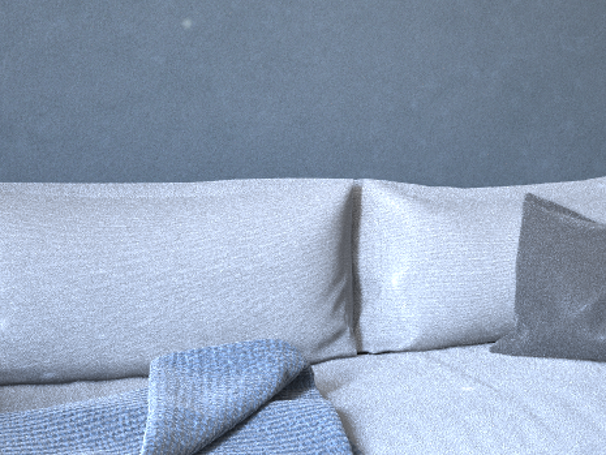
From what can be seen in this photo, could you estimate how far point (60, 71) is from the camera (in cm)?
253

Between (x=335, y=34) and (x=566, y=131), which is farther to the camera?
(x=566, y=131)

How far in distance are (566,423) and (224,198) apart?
81cm

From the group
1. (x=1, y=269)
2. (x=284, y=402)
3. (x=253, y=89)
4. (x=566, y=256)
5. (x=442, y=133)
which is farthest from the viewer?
(x=442, y=133)

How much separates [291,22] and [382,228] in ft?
1.82

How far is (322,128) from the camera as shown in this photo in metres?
2.76

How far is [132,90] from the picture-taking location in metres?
2.58

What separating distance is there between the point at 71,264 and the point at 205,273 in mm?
255

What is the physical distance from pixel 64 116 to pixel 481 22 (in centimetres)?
106

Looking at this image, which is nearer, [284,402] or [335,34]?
[284,402]

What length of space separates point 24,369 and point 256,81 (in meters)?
0.88

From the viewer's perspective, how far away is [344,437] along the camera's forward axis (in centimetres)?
187

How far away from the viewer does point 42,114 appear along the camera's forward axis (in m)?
2.52

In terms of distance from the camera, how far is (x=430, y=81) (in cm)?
285

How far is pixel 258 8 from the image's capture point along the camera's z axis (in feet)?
8.75

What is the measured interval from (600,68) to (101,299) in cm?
153

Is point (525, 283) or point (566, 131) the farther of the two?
point (566, 131)

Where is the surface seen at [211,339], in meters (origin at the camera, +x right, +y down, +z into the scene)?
(-0.18, 0.22, 2.29)

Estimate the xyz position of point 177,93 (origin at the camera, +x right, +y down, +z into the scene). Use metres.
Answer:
(-0.28, -0.30, 2.62)

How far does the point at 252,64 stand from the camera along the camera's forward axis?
268cm

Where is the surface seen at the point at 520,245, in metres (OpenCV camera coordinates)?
(0.47, 0.04, 2.49)

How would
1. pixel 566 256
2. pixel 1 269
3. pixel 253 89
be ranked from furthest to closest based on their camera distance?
pixel 253 89, pixel 566 256, pixel 1 269

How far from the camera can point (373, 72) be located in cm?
279
